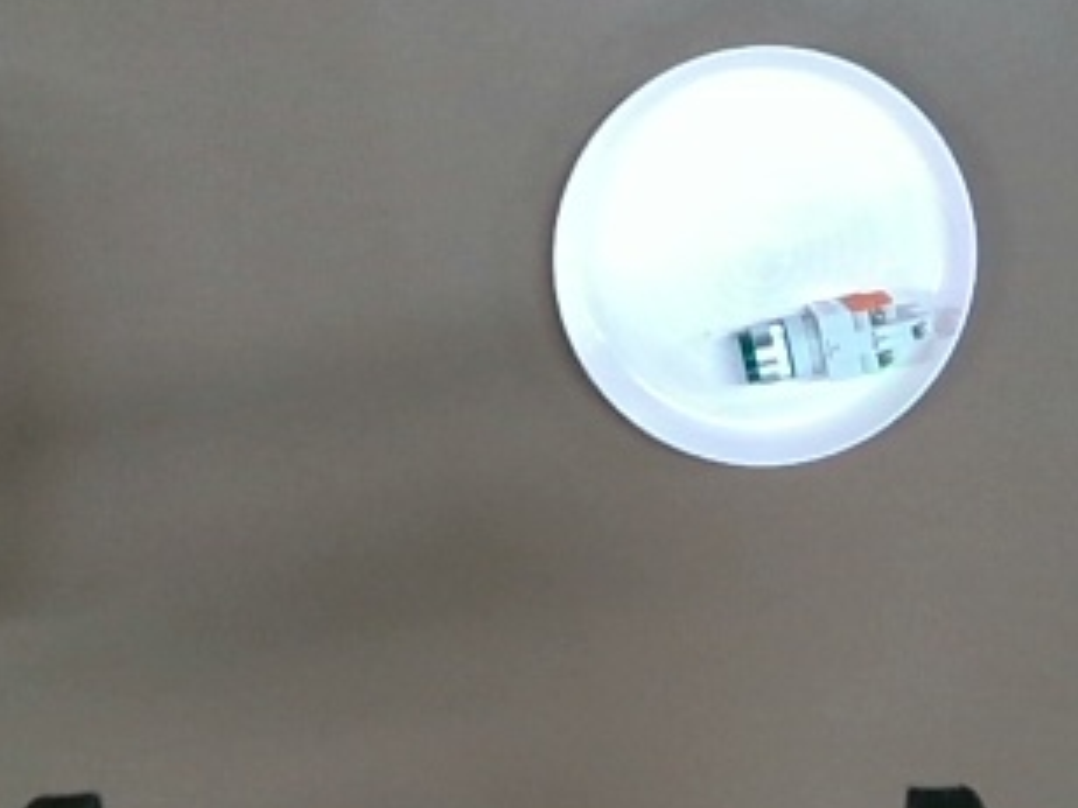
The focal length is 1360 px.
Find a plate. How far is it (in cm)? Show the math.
Pixel: (764, 183)
Endpoints: (554, 255), (974, 255)
Size in the image = 974 - 554 = 420 px
Actual size ≈ 18.5 cm
Distance from the camera = focal length * actual size / size in the image = 1360 * 18.5 / 420 = 59.9 cm
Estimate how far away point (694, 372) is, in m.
0.615
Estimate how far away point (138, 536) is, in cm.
63.6
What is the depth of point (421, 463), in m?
0.629
